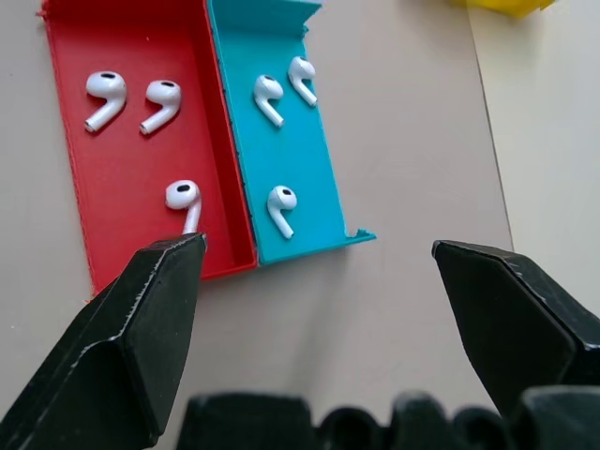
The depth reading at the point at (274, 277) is 21.3 centimetres.
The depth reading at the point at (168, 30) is 20.3 centimetres.
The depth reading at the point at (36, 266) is 16.4 centimetres.
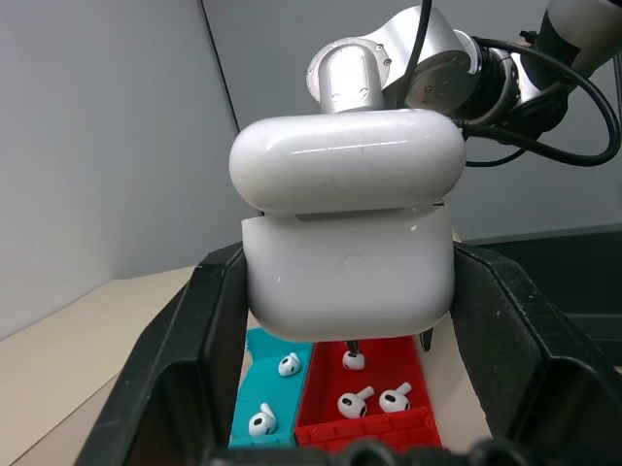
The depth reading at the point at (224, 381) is 7.0 centimetres.
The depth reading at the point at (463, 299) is 8.6 centimetres.
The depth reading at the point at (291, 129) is 7.5 centimetres.
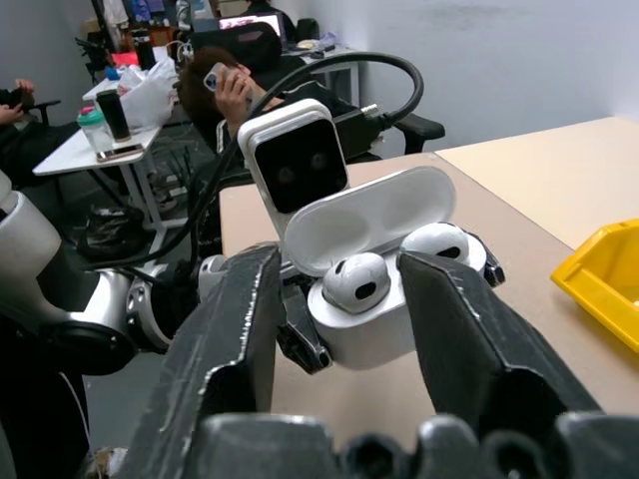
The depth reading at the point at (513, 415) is 6.1 centimetres.
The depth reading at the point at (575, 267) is 34.3 centimetres.
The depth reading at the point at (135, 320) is 30.2 centimetres.
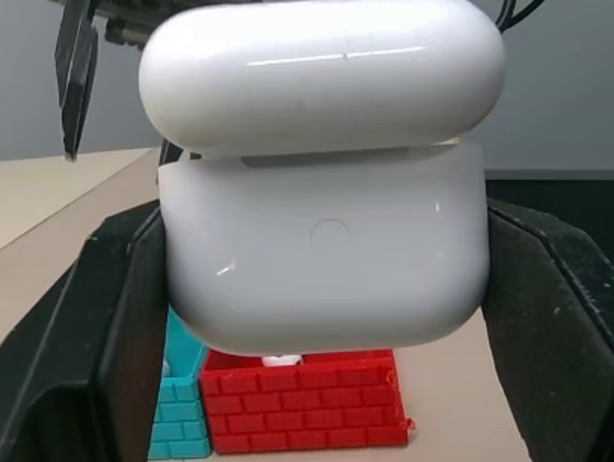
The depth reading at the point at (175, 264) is 8.7 centimetres.
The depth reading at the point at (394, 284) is 8.6 centimetres.
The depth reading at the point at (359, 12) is 7.5 centimetres.
